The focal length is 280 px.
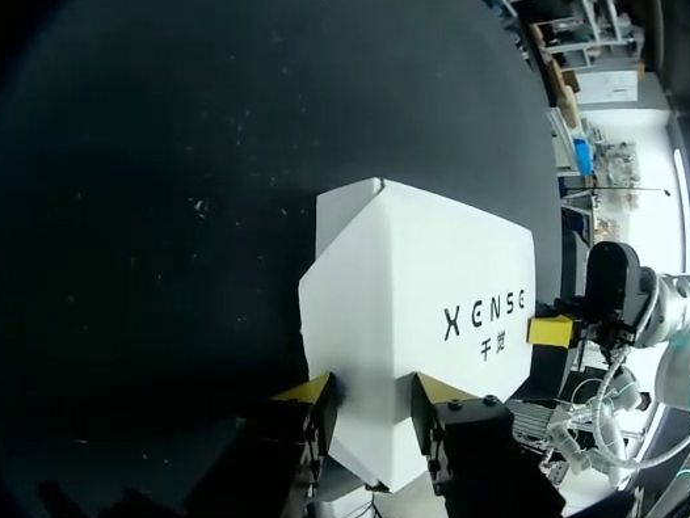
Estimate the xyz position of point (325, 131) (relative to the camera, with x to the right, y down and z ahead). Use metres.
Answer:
(-0.011, -0.064, 0.129)

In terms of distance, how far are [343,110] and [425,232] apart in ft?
0.265

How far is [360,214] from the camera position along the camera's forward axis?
0.349ft

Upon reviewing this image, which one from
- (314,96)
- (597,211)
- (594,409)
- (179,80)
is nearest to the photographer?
(179,80)

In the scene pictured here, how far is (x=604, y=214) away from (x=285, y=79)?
15.770ft

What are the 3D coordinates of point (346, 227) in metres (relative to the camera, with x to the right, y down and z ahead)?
(0.001, -0.012, 0.109)

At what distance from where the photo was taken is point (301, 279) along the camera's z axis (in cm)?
12.1

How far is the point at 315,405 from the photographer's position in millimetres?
84

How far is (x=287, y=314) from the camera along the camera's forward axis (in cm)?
11.8

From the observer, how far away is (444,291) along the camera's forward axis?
0.123 meters

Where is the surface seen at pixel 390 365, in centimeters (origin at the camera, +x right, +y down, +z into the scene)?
(1.7, 4.2, 10.3)

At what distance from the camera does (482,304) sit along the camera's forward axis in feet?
0.486

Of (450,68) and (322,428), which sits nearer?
(322,428)

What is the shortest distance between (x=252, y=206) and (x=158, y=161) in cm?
4.5

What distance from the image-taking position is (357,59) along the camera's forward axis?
140 mm

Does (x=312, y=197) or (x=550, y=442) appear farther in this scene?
(x=550, y=442)

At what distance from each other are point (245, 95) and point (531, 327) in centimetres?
28.4

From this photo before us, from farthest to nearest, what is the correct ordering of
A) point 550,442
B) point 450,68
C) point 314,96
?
1. point 550,442
2. point 450,68
3. point 314,96

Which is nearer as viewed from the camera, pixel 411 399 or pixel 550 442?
pixel 411 399

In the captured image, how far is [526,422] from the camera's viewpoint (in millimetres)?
1318

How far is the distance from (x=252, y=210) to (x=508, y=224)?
17.3 centimetres

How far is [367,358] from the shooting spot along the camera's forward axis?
0.348ft

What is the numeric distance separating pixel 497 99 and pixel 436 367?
34.5 centimetres
